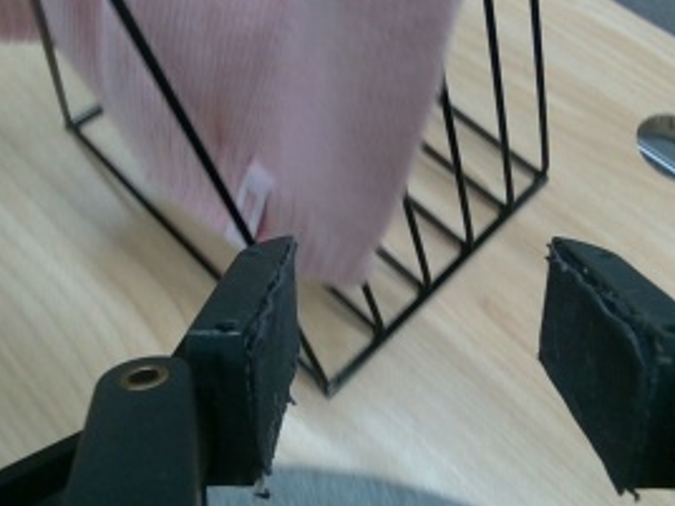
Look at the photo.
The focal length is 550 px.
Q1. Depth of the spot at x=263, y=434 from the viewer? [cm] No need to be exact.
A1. It's roughly 8 centimeters from the lens.

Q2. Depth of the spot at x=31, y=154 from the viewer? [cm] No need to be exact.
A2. It's roughly 28 centimeters from the lens.

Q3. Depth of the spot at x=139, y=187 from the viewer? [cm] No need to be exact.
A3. It's roughly 27 centimeters from the lens.

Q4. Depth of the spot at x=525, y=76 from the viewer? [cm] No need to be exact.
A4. It's roughly 32 centimeters from the lens.

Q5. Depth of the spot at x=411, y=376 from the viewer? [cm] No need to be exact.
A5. It's roughly 23 centimeters from the lens.

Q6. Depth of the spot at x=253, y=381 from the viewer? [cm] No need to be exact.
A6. It's roughly 7 centimeters from the lens.

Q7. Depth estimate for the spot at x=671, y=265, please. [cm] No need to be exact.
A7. Around 26 centimeters.

